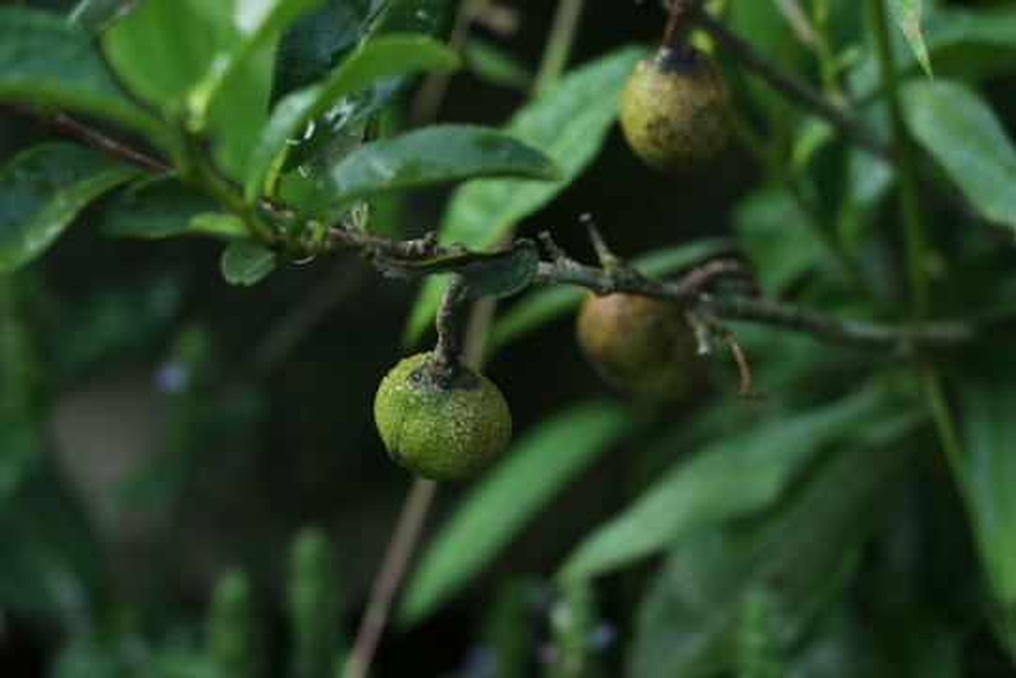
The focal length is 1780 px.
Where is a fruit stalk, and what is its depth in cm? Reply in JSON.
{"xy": [446, 332], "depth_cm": 33.4}
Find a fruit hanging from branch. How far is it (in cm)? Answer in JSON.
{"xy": [642, 345], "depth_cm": 41.4}
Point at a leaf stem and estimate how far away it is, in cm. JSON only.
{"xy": [226, 193], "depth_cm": 30.6}
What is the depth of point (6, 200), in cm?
30.8
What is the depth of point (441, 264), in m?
0.323
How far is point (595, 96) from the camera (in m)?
0.480
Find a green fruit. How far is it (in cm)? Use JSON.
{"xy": [441, 419], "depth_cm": 33.1}
